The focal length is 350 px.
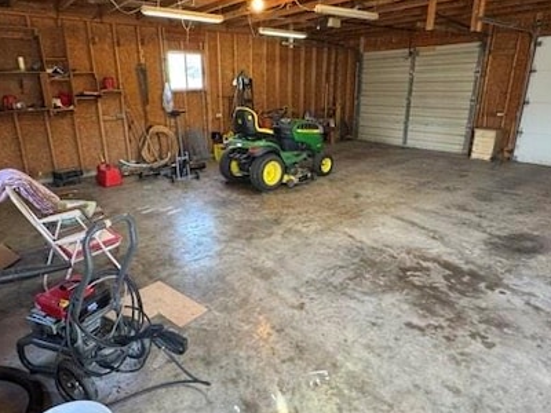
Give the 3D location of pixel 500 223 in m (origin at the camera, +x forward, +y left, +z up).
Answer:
(4.43, -2.67, -0.19)

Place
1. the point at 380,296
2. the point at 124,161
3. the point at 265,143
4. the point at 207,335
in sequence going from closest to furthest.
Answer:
the point at 207,335, the point at 380,296, the point at 265,143, the point at 124,161

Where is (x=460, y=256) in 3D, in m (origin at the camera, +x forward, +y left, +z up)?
(3.59, -1.79, -0.48)

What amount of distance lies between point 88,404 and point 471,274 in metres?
3.13

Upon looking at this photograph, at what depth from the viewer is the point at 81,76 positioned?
569 cm

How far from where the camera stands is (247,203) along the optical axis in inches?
196

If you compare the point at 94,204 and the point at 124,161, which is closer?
the point at 94,204

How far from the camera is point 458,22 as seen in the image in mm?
7492

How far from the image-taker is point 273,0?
5.09m

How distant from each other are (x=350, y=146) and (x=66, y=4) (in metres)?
6.84

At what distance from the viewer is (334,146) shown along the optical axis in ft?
30.3

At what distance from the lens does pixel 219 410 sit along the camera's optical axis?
6.06 ft

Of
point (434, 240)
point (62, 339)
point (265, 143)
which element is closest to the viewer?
point (62, 339)

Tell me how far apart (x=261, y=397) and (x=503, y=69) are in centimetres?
847

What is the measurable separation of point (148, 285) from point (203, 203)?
7.14 ft

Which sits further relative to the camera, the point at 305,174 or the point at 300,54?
the point at 300,54

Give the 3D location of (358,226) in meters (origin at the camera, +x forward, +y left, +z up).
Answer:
(4.23, -0.96, -0.22)

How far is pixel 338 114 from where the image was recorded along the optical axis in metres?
9.99

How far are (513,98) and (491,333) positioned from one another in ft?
22.8

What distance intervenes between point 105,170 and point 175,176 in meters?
1.17

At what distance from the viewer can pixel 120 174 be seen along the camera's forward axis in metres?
5.91

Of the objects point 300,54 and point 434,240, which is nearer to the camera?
point 434,240

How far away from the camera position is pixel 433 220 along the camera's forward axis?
4.45 m
